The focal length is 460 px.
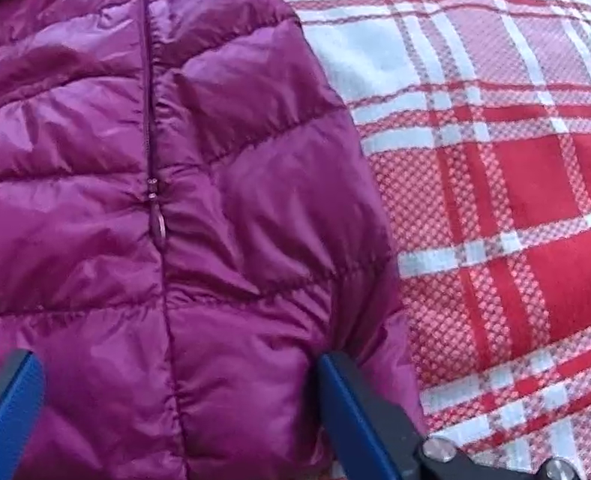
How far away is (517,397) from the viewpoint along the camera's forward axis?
4.23 inches

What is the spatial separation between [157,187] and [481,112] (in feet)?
0.367

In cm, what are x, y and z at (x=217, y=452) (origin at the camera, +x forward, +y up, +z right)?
(9.6, -4.9, -1.6)

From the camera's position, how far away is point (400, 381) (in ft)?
0.351

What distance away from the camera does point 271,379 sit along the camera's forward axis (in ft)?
0.338

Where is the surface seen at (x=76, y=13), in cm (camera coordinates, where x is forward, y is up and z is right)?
(16.1, 9.9, -8.9)

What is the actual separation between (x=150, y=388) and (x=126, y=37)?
0.126 meters

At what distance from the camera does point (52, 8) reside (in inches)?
6.48

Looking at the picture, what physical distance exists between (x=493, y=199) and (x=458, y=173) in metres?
0.014

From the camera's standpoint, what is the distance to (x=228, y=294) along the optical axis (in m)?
0.111

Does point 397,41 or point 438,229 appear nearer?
point 438,229

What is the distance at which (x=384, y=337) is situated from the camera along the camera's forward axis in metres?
0.111

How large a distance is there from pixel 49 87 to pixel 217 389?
4.82 inches

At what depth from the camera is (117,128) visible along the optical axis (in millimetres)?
129

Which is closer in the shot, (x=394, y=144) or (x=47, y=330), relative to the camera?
(x=47, y=330)

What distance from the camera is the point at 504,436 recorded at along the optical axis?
103mm

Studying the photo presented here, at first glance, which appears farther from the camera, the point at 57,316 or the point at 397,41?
the point at 397,41

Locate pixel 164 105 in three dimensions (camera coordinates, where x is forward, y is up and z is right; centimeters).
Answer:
(13.4, 4.3, -4.0)

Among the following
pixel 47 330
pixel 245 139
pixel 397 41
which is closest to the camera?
pixel 47 330

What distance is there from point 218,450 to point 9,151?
4.42 inches

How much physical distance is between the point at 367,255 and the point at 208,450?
60 millimetres

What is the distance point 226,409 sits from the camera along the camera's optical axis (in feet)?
0.323

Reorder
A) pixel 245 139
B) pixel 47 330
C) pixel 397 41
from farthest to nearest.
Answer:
pixel 397 41
pixel 245 139
pixel 47 330
